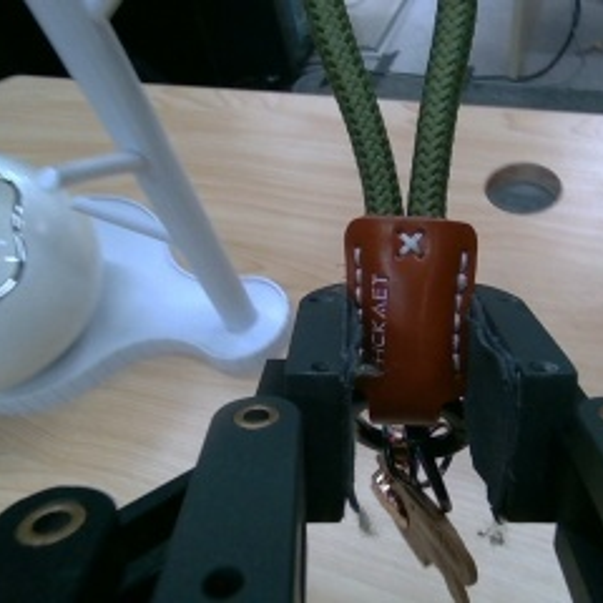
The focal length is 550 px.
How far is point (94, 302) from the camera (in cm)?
30.7
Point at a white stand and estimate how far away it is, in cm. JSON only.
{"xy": [207, 312], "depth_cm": 32.3}
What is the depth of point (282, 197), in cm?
39.3
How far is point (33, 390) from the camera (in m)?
0.307
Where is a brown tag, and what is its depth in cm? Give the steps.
Pixel: (410, 255)
Opposite edges: (410, 217), (410, 423)
Size in the image = 423 - 217 = 206 px
True size ≈ 3.4 cm
Distance = focal length * true size / size in the image = 550 * 3.4 / 206 = 9.1 cm
